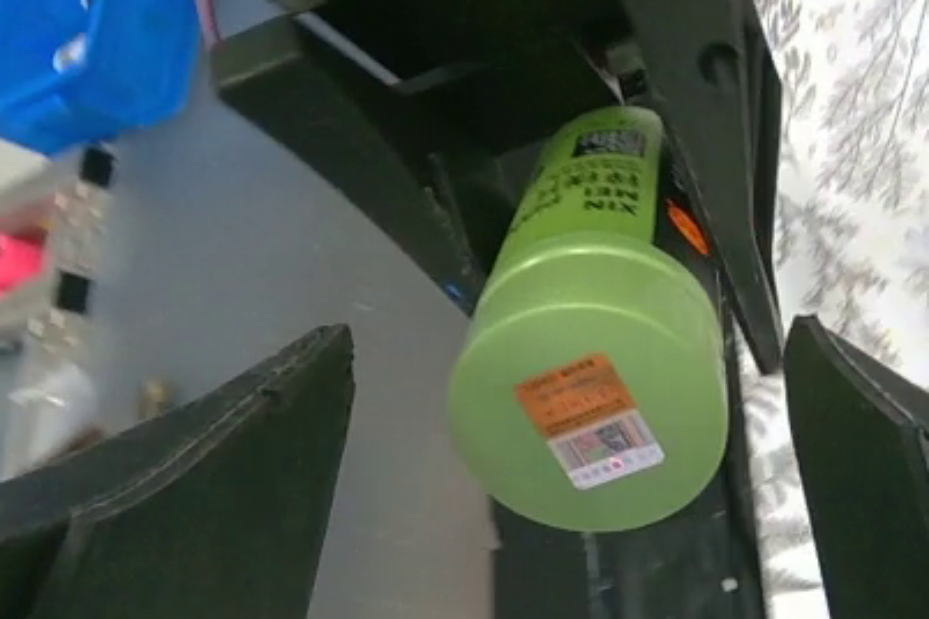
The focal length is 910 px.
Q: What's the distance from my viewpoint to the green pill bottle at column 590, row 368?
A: 15 centimeters.
